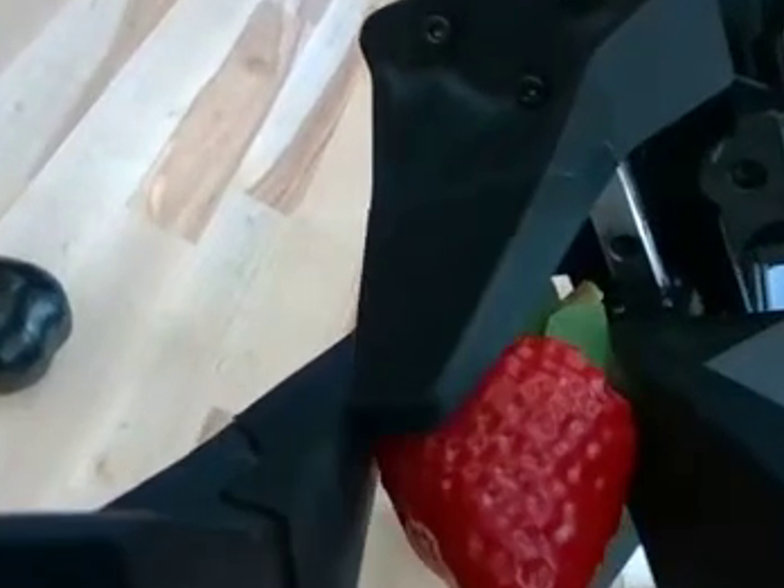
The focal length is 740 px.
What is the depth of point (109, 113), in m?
0.417
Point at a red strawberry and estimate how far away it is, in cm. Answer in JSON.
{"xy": [503, 483], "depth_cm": 7.8}
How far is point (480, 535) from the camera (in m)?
0.076
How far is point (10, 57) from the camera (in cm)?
40.0
